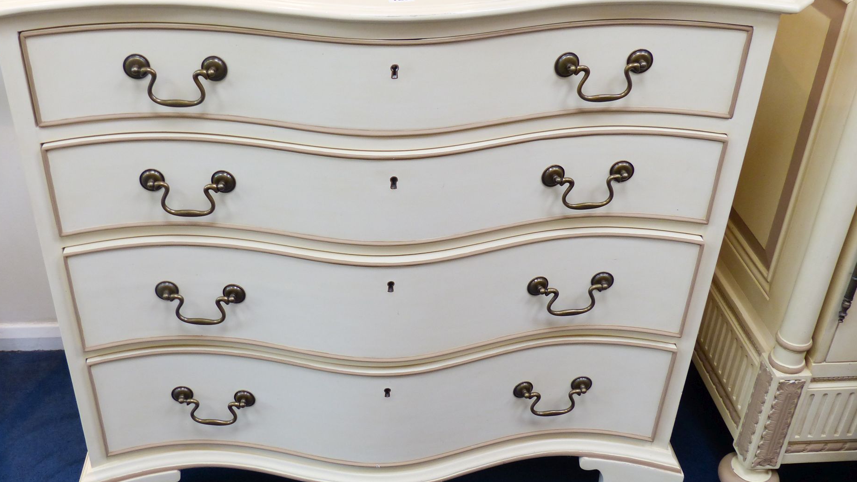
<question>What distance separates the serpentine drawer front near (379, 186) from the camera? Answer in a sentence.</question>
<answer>From the lens, the serpentine drawer front near (379, 186) is about 5.1 ft away.</answer>
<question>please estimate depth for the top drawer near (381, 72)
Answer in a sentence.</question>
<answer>Looking through the camera, the top drawer near (381, 72) is about 4.9 ft away.</answer>
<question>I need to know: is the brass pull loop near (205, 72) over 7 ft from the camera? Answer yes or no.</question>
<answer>No.</answer>
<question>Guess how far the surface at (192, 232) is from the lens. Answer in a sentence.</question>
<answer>The distance from the camera to the surface at (192, 232) comes out to 5.3 ft.</answer>
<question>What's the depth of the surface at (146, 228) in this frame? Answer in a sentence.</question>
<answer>Along the camera's viewing axis, the surface at (146, 228) is 5.3 ft out.</answer>
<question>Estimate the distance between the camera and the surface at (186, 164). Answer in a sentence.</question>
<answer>The surface at (186, 164) appears at a camera distance of 5.1 ft.</answer>
